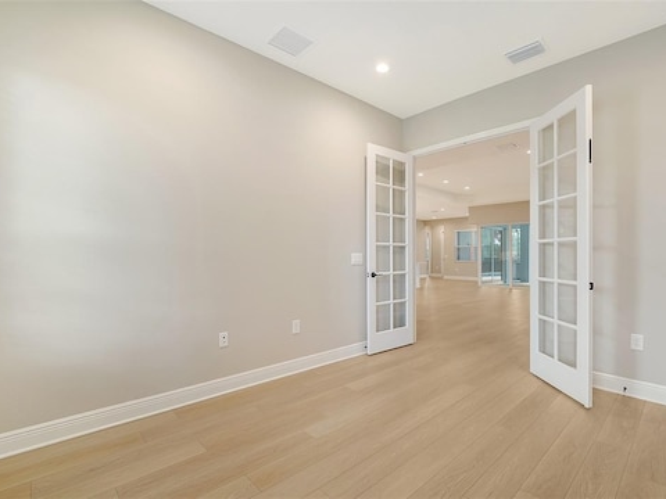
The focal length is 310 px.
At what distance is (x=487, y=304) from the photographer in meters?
6.47

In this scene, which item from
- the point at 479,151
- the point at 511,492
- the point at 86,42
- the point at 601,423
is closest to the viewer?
the point at 511,492

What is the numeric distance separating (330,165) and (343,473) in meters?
2.67

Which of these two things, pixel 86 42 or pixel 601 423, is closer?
pixel 601 423

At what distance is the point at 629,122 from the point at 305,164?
2.78 meters

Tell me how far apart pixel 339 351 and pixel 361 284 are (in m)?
0.76

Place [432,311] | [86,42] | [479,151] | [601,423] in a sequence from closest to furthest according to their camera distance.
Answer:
[601,423], [86,42], [479,151], [432,311]

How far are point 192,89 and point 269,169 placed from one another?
0.80m

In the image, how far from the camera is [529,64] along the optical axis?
2607mm

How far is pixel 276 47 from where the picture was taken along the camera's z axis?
2.74 m

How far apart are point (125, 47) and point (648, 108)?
12.6 feet

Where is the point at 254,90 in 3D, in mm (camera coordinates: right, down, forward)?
(-652, -1398, 2849)

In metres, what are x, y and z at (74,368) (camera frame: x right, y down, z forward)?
(-1.55, 0.73, 2.15)

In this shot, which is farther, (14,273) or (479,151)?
(479,151)

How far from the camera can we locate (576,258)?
220cm

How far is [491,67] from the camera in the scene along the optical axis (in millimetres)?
2708

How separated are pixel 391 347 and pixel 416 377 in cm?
87

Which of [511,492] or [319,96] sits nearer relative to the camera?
[511,492]

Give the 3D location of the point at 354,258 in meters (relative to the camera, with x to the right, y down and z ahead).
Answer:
(0.28, 0.10, 3.50)

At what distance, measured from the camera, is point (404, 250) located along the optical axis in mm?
3836

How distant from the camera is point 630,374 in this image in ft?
7.02

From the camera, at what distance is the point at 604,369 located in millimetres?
2266

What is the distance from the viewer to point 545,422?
6.19ft
